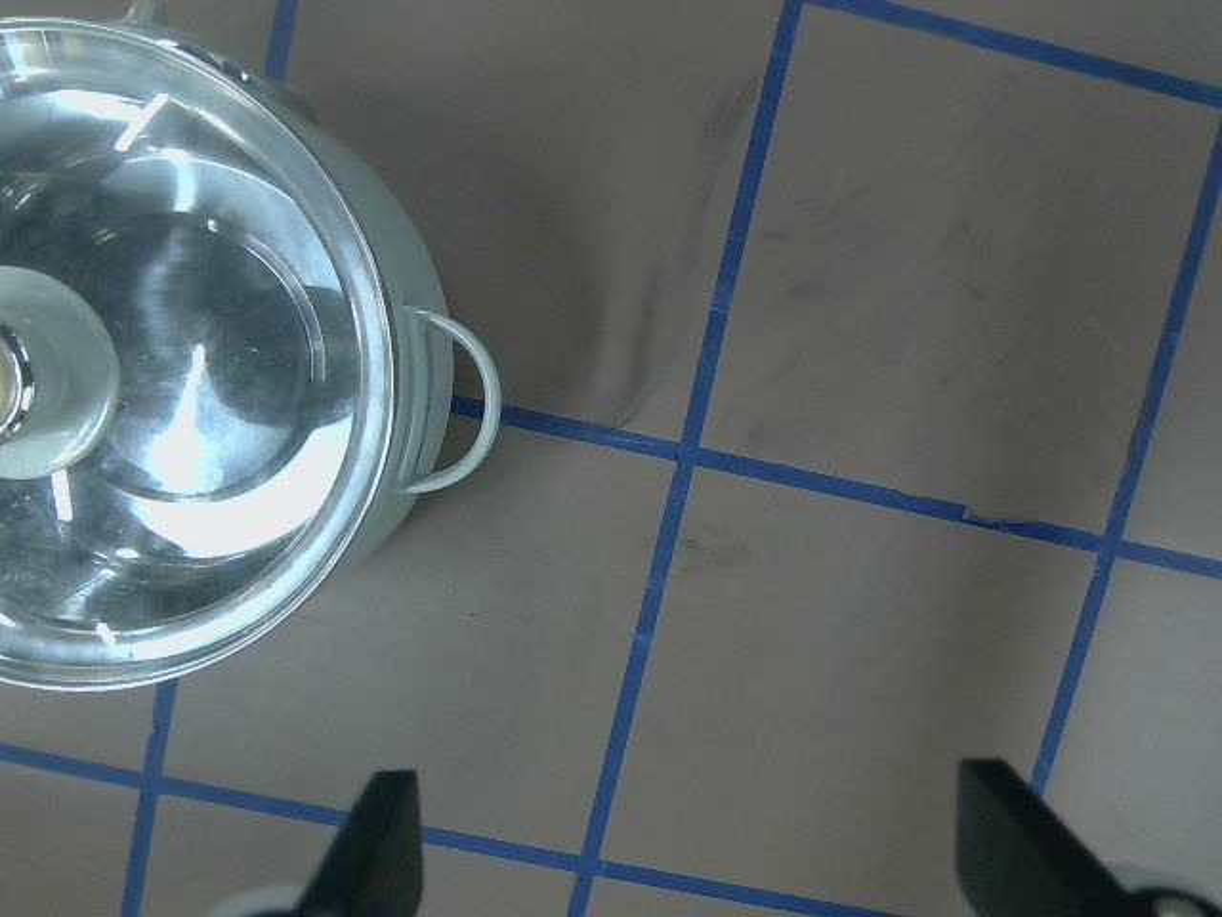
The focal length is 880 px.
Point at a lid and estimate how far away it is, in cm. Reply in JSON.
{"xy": [193, 402], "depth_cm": 38.1}
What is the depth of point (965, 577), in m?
0.48
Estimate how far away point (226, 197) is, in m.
0.36
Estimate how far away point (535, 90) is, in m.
0.44
